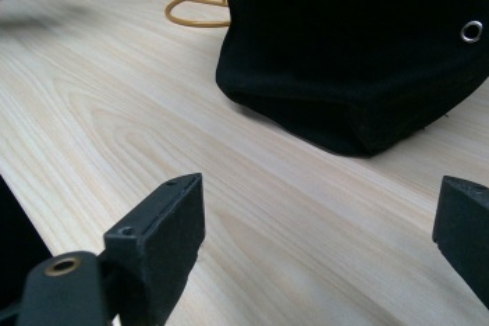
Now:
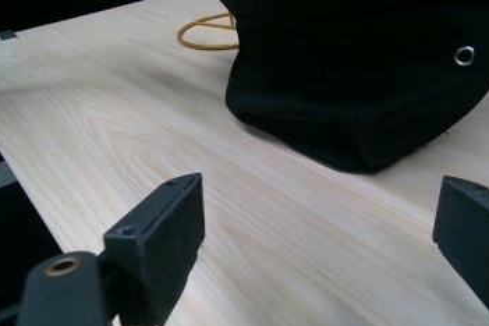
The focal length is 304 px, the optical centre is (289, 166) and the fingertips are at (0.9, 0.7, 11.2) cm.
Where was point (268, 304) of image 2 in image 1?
[259, 290]
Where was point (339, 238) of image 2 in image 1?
[333, 223]
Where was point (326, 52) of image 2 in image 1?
[324, 26]
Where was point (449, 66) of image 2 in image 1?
[454, 42]
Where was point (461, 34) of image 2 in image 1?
[470, 7]
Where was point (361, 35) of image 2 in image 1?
[361, 7]
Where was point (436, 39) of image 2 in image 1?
[442, 13]
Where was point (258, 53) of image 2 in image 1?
[250, 29]
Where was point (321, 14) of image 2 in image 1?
out of view
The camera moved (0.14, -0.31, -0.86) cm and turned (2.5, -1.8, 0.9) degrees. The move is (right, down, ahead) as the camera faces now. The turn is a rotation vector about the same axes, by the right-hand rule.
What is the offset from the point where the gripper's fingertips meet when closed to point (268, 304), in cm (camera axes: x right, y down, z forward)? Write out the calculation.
Same point in image 1: (259, 290)
Lens distortion: small
With the camera's turn undone = (259, 290) rotated by (-2.5, 1.8, -0.9) degrees = (270, 306)
Shift in x = 270 − 268 = 2 px, too small to triangulate
Estimated depth ≈ 13.6 cm
Right of the camera = (x − centre x) × depth / focal length = (268 − 289) × 13.6 / 304 = -0.9 cm
Down from the camera = (y − centre y) × depth / focal length = (304 − 166) × 13.6 / 304 = 6.2 cm
From the fingertips = (right, down, depth) − fingertips = (-0.9, 6.2, 13.6) − (0.9, 0.7, 11.2) = (-1.8, 5.5, 2.4) cm
If I closed now, would that point be between the fingertips? no
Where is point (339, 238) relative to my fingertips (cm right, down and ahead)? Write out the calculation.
Same point in image 1: (333, 223)
Lens distortion: small
With the camera's turn undone = (333, 223) rotated by (-2.5, 1.8, -0.9) degrees = (344, 236)
Shift in x = 344 − 339 = 5 px, too small to triangulate
Estimated depth ≈ 15.9 cm
Right of the camera = (x − centre x) × depth / focal length = (339 − 289) × 15.9 / 304 = 2.6 cm
Down from the camera = (y − centre y) × depth / focal length = (238 − 166) × 15.9 / 304 = 3.8 cm
From the fingertips = (right, down, depth) − fingertips = (2.6, 3.8, 15.9) − (0.9, 0.7, 11.2) = (1.7, 3.1, 4.7) cm
If I closed now, would that point be between the fingertips? no
